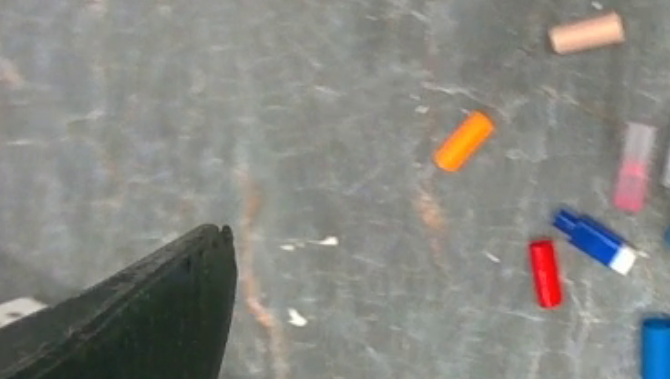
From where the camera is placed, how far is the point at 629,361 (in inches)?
14.09

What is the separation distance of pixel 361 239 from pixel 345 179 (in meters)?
0.032

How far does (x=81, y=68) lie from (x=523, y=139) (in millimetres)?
250

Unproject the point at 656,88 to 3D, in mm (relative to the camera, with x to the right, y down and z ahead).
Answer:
(143, -45, 331)

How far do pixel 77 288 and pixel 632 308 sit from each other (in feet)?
1.028

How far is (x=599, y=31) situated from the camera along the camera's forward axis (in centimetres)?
32.8

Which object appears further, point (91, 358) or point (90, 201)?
point (90, 201)

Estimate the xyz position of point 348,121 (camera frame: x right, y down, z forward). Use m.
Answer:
(0.008, -0.034, 0.397)

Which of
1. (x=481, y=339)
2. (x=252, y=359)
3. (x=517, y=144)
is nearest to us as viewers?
(x=517, y=144)

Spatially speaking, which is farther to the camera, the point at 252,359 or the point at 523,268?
the point at 252,359

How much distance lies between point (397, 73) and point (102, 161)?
0.596 ft

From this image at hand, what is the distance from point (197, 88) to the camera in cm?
43.0

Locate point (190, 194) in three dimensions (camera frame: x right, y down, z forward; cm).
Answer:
(-7.5, 0.2, 44.3)

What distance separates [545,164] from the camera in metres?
0.358

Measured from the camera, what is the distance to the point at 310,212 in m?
0.415

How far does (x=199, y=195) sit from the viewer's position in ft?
1.448

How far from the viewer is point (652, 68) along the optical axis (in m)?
0.330

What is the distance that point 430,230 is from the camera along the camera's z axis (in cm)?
38.8

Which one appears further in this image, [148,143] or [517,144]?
[148,143]

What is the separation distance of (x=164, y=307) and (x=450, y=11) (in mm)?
275

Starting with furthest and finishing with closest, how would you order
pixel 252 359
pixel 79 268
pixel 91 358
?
pixel 79 268
pixel 252 359
pixel 91 358

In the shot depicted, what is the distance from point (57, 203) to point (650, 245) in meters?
0.330

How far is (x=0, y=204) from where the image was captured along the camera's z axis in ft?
1.639
